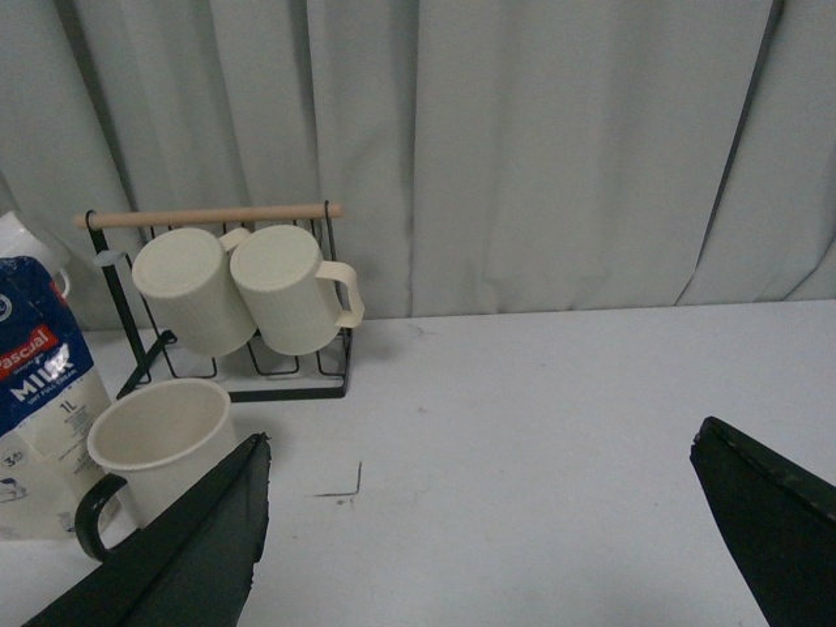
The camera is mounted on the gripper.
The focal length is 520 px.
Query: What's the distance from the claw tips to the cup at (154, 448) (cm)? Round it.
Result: 38
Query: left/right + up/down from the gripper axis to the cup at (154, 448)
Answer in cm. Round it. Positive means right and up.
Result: [-21, -22]
